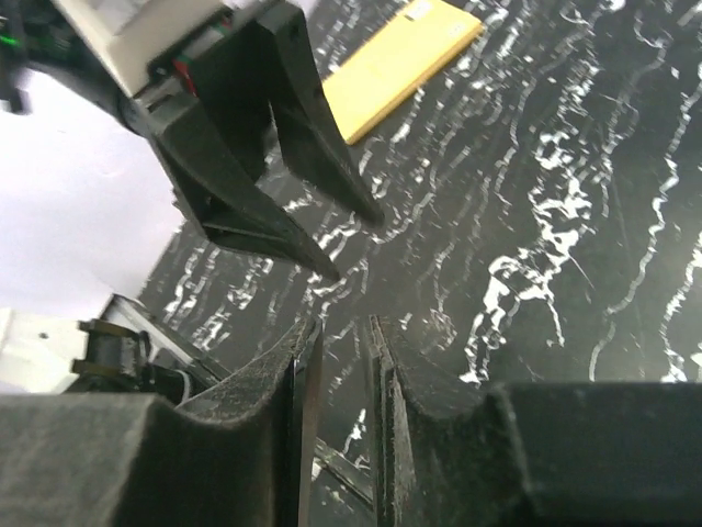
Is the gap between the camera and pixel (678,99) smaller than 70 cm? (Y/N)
Y
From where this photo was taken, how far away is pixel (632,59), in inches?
It's 15.2 in away.
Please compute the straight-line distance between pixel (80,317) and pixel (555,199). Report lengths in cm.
Somewhere around 74.9 cm.
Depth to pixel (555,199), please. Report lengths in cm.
Its depth is about 36.8 cm.
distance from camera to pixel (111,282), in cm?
Depth: 74.7 cm.
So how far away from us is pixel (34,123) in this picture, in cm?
I'd estimate 60.8 cm.
